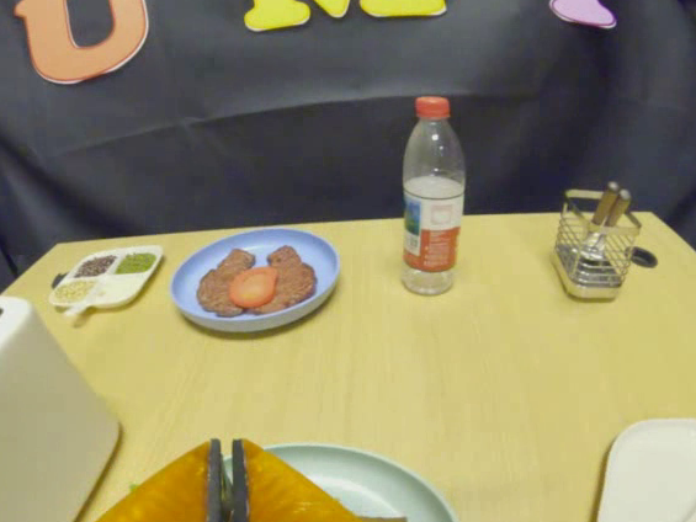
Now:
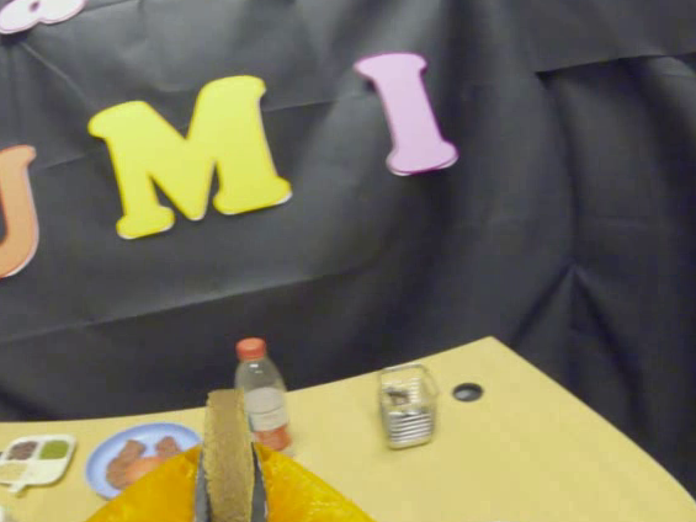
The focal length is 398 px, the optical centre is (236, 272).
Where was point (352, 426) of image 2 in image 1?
[521, 267]
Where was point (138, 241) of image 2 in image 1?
[267, 34]
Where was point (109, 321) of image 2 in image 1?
[226, 123]
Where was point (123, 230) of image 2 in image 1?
[251, 22]
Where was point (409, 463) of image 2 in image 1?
[593, 321]
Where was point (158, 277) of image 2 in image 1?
[288, 75]
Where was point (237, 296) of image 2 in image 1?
[382, 99]
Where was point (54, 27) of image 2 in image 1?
out of view
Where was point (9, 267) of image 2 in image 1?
[111, 63]
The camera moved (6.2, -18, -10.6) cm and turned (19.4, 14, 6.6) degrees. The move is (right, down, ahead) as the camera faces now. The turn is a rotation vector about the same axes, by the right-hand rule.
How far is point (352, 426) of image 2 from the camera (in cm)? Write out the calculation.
In image 1: (521, 267)
Lens distortion: too large to triangulate
Depth ≈ 57.4 cm
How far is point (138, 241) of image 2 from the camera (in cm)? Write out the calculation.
In image 1: (267, 34)
Lens distortion: too large to triangulate
Depth ≈ 79.4 cm
